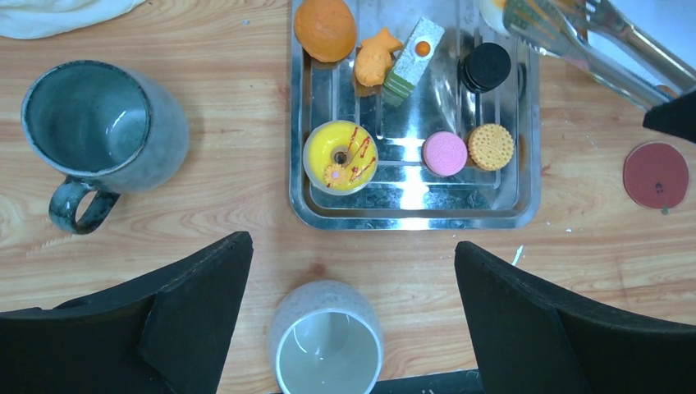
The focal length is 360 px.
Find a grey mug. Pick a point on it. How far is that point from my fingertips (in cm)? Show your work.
Where the fingertips would meet: at (352, 245), depth ≈ 14.9 cm
Grey mug: at (105, 123), depth ≈ 30.9 cm
Forward = object depth - fingertip depth = 30.9 - 14.9 = 16.0 cm
Right of the fingertips ≈ -21.9 cm
Down from the fingertips ≈ -8.7 cm
Distance = √(forward² + right² + down²) = √(16.0² + (-21.9)² + (-8.7)²) = 28.5 cm
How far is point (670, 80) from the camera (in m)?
0.229
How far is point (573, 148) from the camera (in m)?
0.389
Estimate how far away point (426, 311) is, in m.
0.359
